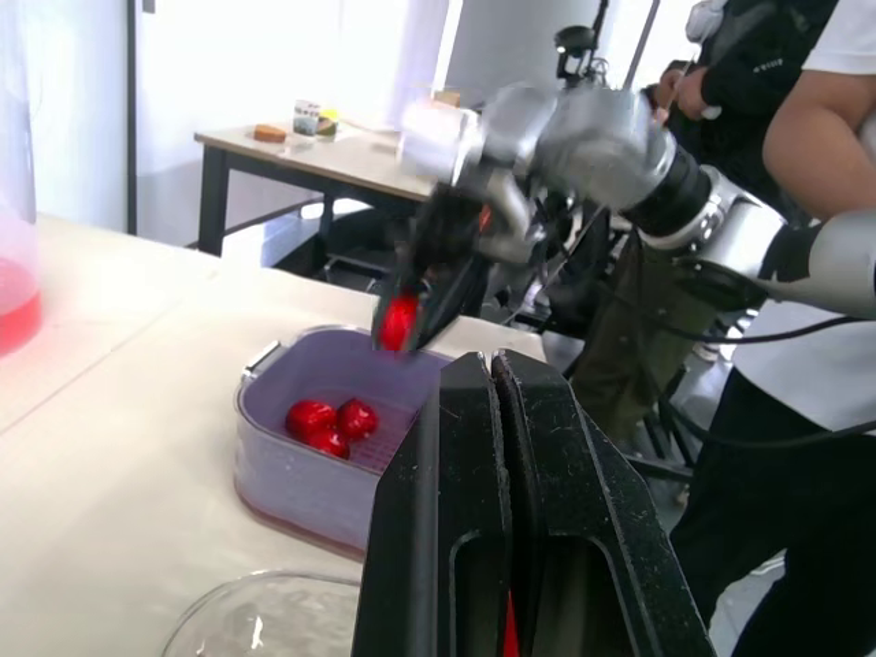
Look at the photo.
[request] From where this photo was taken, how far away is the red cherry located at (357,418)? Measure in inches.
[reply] 14.9 inches or so.
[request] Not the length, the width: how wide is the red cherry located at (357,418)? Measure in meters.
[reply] About 0.028 meters, judging by the image.
